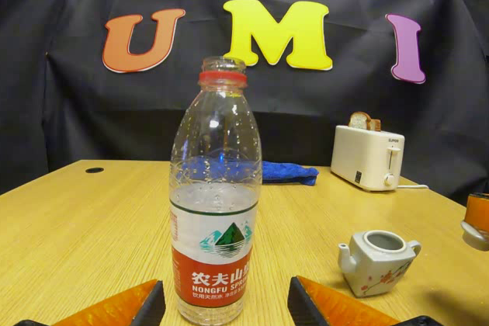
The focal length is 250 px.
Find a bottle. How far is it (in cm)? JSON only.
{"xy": [215, 172], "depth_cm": 13.6}
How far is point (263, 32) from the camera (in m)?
0.633
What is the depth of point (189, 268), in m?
0.155
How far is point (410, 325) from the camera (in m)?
0.065
